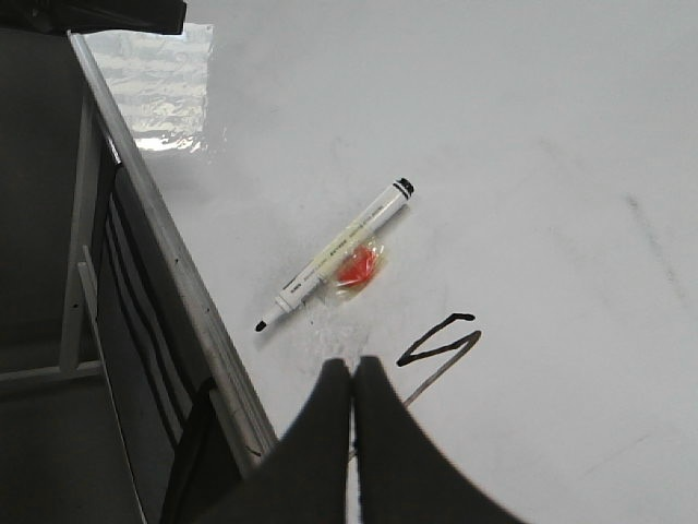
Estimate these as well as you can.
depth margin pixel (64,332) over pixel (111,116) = 60.6 cm
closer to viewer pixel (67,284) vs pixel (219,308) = Pixel (219,308)
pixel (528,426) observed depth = 26.7 cm
